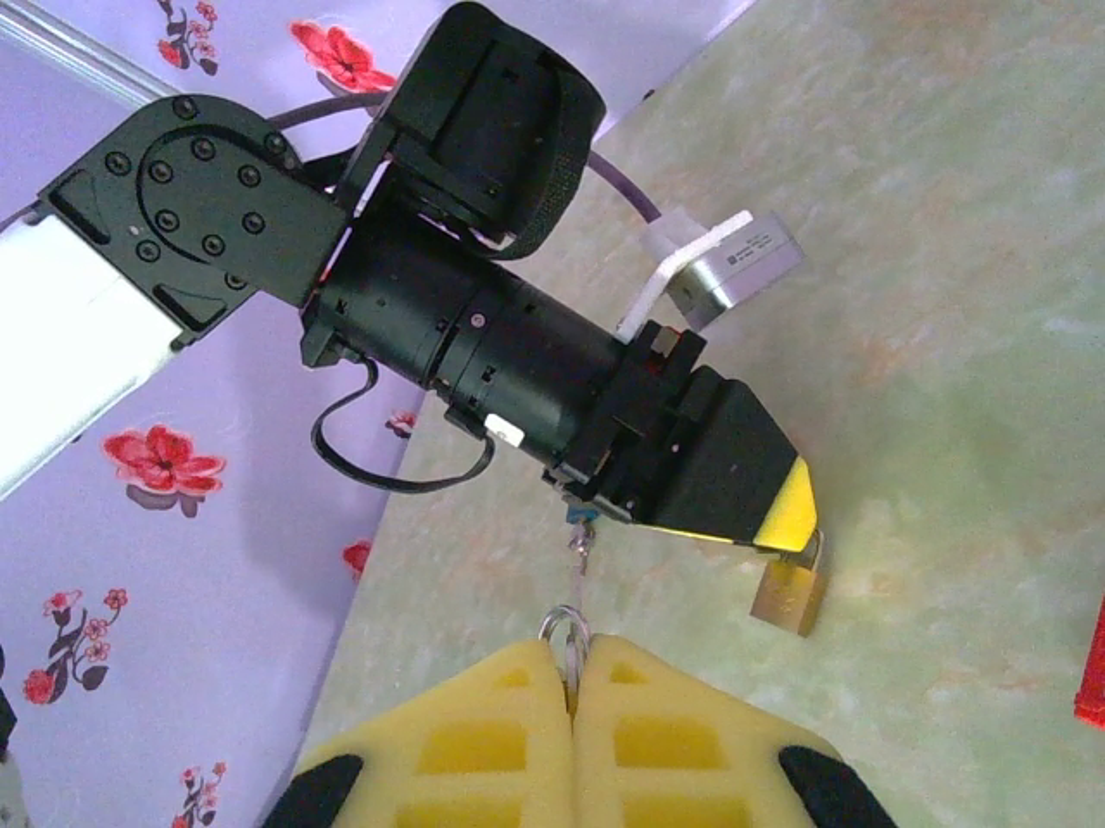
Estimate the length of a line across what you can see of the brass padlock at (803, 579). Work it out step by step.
True size ≈ 2.3 cm
Edge pixels: (767, 567), (824, 587)
Size in the image = √((824 - 767)² + (587 - 567)²) = 60 px
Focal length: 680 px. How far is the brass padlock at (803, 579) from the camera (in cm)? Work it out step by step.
Depth = focal length × true size / size in the image = 680 × 2.3 / 60 = 26.1 cm
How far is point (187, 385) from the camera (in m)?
0.745
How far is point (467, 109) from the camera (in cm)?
22.2
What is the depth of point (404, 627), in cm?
56.6
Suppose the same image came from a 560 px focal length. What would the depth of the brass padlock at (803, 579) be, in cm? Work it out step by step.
Depth = focal length × true size / size in the image = 560 × 2.3 / 60 = 21.5 cm
